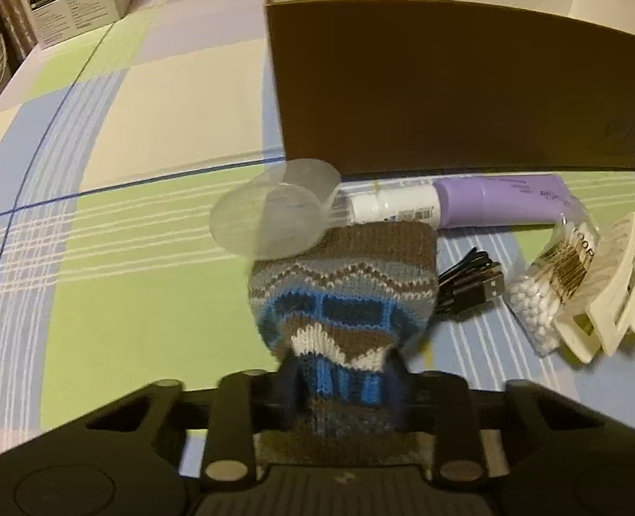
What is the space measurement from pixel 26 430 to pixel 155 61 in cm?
34.7

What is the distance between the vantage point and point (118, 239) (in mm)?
237

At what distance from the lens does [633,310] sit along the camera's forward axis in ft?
0.504

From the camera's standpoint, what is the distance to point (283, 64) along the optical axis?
0.176m

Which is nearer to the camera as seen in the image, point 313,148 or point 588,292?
point 588,292

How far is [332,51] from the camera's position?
0.171 metres

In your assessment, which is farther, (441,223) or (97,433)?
(441,223)

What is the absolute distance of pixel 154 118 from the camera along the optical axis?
0.298 m

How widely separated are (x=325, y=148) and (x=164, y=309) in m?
0.129

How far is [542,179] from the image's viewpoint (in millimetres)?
231

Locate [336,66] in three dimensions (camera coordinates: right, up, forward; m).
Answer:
(0.008, 0.093, 0.178)

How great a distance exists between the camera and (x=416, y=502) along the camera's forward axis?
0.052 meters

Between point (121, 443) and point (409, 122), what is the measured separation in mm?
204

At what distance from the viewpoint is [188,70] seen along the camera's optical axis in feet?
1.092

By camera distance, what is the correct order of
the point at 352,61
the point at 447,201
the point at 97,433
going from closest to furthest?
the point at 97,433 < the point at 352,61 < the point at 447,201

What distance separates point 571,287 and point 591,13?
36.2cm

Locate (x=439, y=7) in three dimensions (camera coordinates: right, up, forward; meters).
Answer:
(0.053, 0.114, 0.149)

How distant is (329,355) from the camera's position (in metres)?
0.131

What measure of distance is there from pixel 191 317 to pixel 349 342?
0.107m

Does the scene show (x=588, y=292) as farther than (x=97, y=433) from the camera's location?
Yes

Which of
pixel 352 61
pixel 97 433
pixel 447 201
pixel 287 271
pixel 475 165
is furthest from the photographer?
pixel 475 165

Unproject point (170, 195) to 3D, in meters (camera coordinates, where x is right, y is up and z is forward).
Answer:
(-0.098, 0.041, 0.253)

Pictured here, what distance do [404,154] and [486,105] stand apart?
0.193ft
